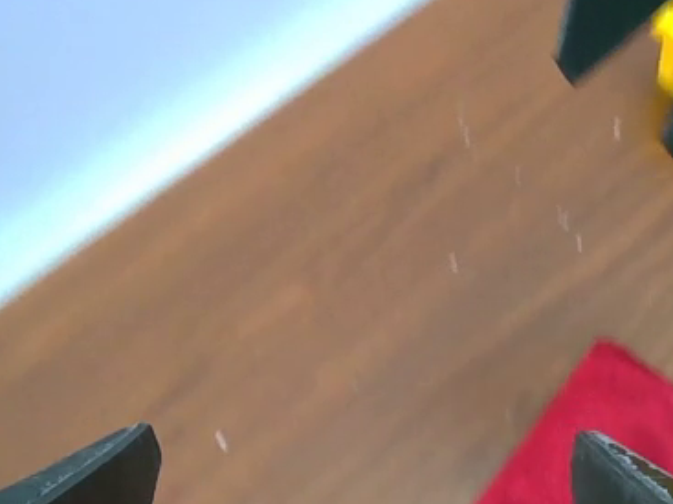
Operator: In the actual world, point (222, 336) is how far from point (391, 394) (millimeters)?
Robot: 123
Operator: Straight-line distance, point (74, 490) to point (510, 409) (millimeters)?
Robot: 339
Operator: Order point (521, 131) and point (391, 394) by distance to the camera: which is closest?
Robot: point (391, 394)
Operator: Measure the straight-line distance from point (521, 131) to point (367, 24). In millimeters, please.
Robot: 182
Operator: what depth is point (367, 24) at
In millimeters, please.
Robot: 638
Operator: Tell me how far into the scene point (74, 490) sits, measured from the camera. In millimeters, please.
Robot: 111
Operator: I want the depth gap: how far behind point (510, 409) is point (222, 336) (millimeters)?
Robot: 67
